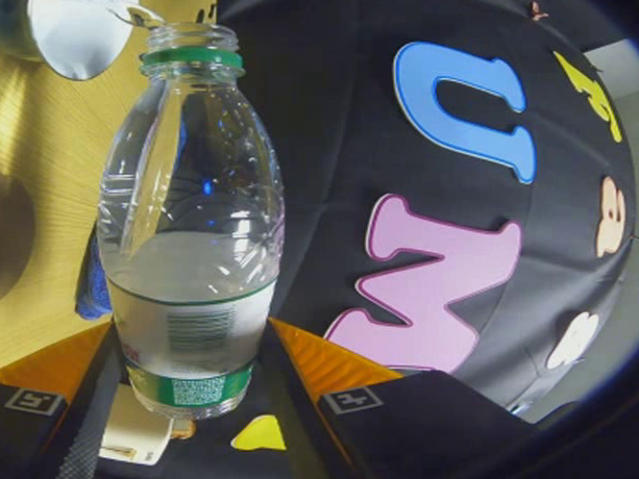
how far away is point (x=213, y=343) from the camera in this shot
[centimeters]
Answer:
10.2 centimeters
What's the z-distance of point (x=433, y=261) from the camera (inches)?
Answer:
19.5 inches
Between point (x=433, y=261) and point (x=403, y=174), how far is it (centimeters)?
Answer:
16.6 centimeters
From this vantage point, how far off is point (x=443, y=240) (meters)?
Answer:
0.500 meters
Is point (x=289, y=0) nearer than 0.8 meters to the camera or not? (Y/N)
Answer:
Y
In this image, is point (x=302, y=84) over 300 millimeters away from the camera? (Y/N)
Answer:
Y
